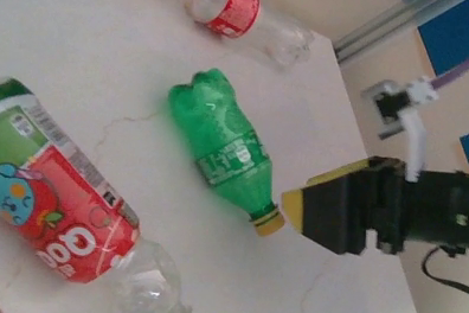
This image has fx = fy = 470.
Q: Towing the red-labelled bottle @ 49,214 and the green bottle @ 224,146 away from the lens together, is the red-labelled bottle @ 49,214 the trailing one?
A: Yes.
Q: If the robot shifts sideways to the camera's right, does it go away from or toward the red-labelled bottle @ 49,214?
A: Away from.
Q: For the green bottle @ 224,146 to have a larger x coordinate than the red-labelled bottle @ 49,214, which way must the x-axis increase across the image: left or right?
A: Right.
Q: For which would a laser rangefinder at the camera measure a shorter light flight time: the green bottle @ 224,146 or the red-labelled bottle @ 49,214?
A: The red-labelled bottle.
